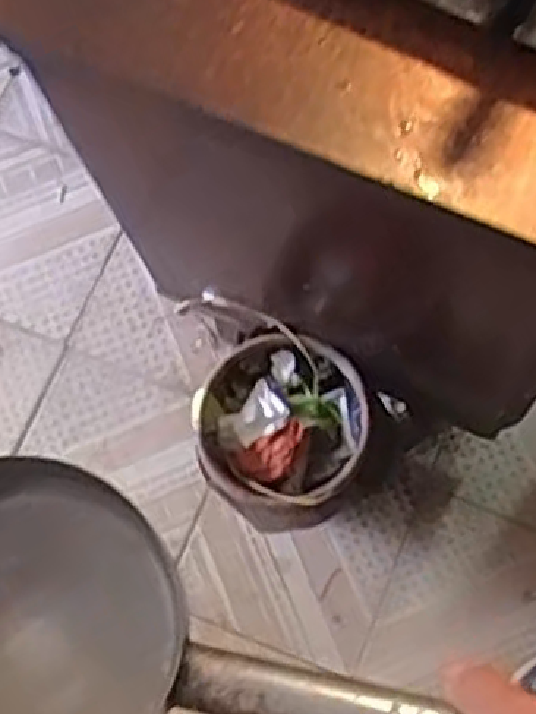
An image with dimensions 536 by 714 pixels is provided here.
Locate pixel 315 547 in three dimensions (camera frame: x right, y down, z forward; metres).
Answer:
(0.073, 0.288, 1.476)

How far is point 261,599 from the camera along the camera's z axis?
4.822 ft

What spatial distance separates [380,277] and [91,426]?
54.0 centimetres

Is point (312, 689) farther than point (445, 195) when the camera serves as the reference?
No

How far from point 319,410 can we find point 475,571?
0.368 meters

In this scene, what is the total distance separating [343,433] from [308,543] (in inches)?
9.99

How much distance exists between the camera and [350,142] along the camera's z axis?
2.422ft

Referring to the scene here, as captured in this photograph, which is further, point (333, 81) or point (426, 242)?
point (426, 242)

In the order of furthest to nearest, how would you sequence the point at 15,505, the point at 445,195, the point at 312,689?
the point at 445,195, the point at 15,505, the point at 312,689

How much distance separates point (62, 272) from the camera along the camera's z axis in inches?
65.99

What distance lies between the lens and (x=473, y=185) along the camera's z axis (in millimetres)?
713

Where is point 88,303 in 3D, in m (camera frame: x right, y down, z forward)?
(-0.297, -0.089, 1.655)

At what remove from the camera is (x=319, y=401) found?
1317 mm

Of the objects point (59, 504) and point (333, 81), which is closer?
point (59, 504)

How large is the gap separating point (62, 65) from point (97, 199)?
35.62 inches

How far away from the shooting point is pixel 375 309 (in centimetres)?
132.9

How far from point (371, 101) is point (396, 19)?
0.074 meters

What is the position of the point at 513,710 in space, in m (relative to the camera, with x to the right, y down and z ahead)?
(0.107, 0.154, 0.420)

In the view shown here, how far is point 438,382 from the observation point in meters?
1.316

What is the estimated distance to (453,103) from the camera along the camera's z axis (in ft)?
2.423

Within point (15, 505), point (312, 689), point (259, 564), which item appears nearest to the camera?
point (312, 689)

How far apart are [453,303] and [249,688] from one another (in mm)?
912

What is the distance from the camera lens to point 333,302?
1336 mm
